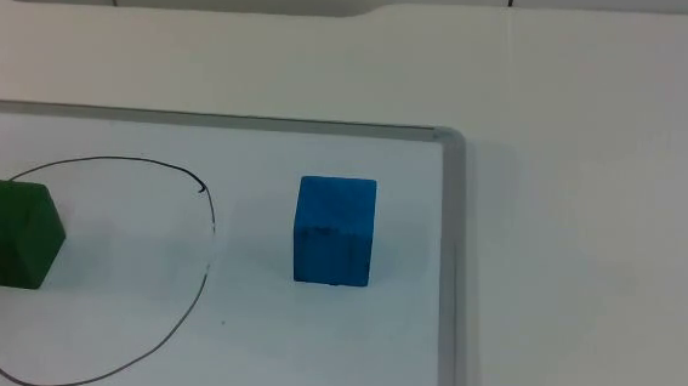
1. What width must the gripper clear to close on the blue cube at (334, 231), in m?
approx. 0.048 metres
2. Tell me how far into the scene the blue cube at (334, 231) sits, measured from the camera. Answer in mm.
approx. 444 millimetres
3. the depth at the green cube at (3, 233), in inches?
approx. 17.7 inches
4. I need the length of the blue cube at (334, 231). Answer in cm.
approx. 6.9 centimetres
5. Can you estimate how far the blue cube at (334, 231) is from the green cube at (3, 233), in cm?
approx. 20.0 centimetres
